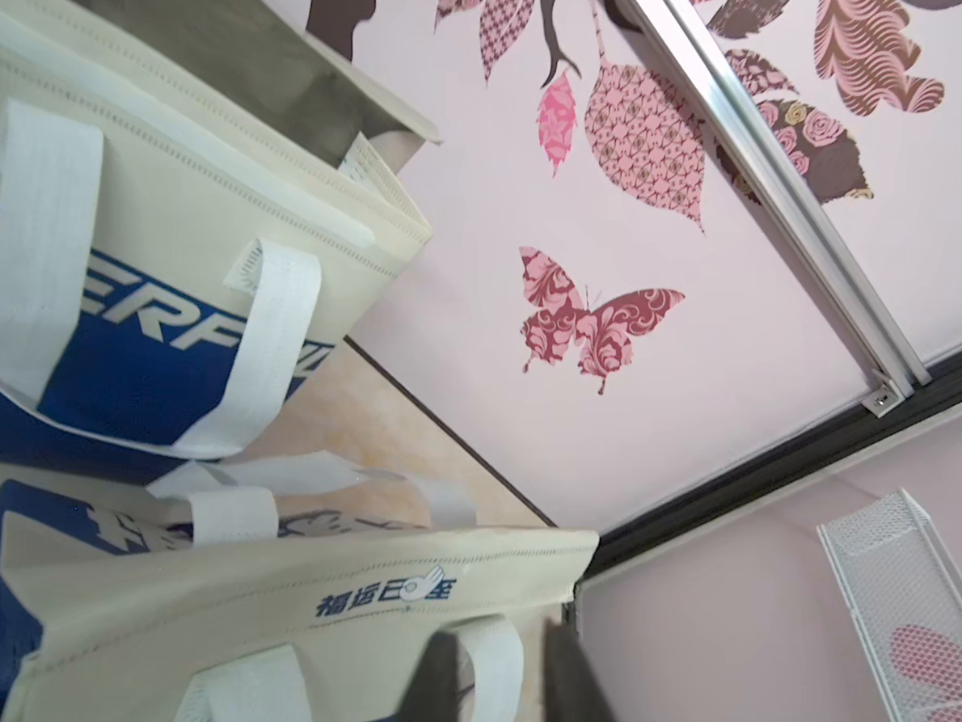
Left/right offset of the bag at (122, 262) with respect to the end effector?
Best guess: 6.3 in to the left.
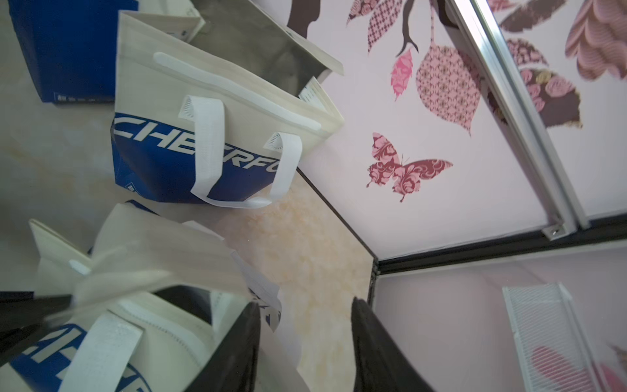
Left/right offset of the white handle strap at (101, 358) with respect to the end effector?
Best guess: 5.1 in to the left.
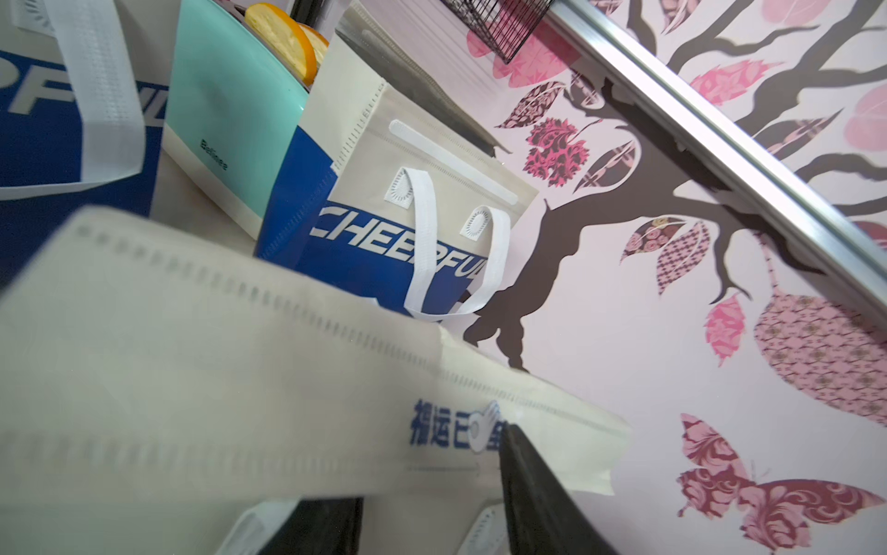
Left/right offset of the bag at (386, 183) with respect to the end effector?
Best guess: 1.5 in to the left.
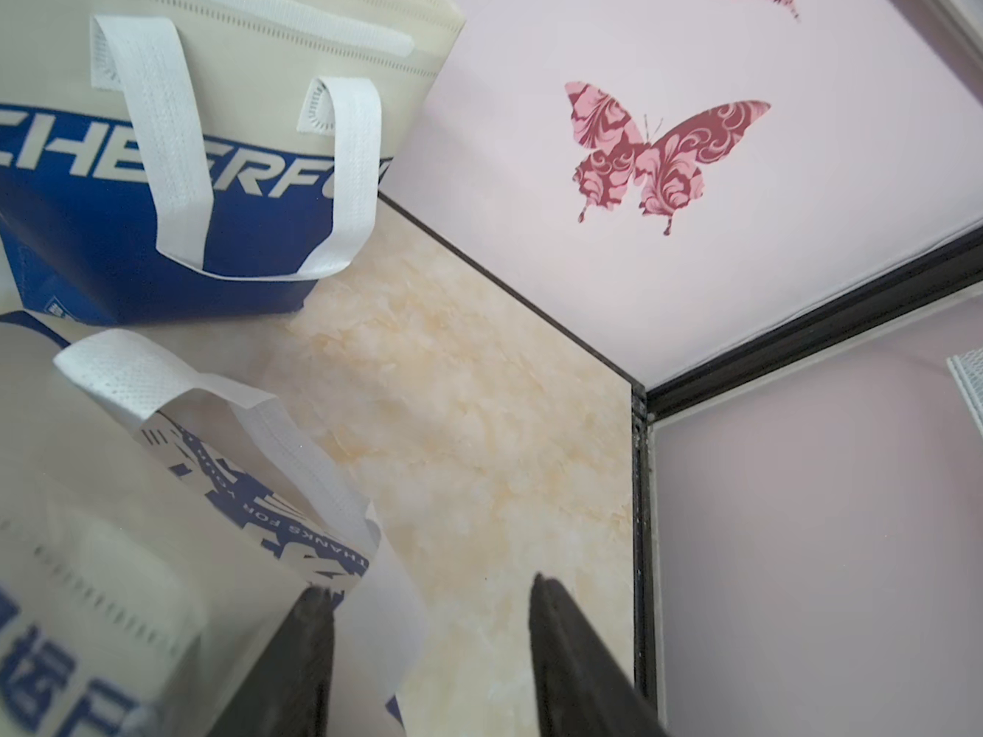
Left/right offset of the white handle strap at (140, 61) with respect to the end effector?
Best guess: 4.4 in to the left.
